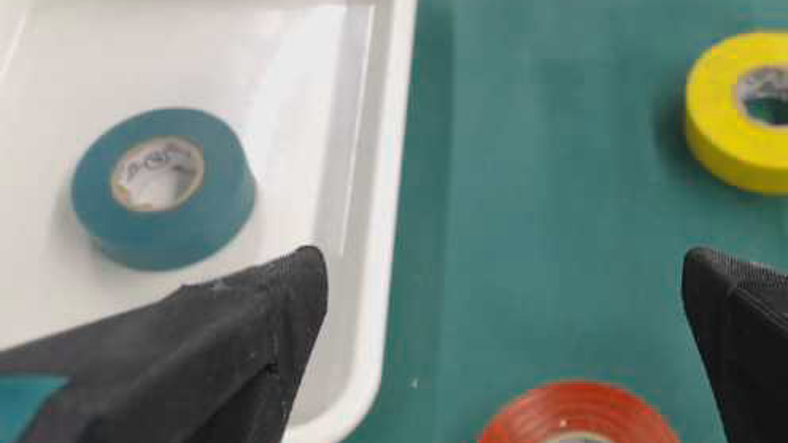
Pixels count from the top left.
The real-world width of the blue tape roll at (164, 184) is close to 6.9 cm.
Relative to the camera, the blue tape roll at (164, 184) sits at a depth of 43.0 cm.
